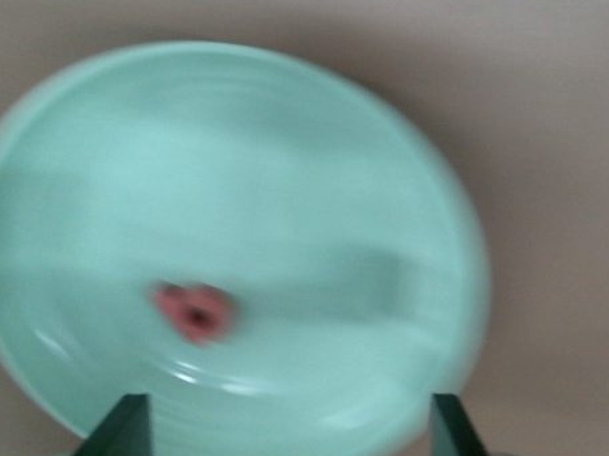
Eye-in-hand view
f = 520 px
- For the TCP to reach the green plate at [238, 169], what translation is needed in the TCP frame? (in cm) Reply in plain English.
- The move is 2.4 cm left, 7.5 cm up and 5.1 cm forward.
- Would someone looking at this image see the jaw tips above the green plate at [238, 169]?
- No.
